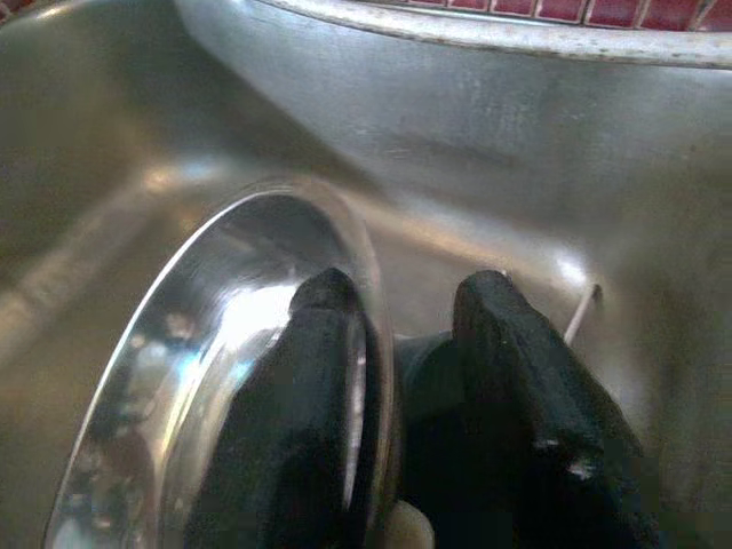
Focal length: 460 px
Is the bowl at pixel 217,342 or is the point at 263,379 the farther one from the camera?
bowl at pixel 217,342
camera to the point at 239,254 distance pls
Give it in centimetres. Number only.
17.3
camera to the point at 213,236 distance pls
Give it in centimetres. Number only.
17.0
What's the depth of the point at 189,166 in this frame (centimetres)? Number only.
34.4
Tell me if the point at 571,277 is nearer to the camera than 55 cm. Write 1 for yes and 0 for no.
1
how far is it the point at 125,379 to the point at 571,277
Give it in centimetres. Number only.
22.0
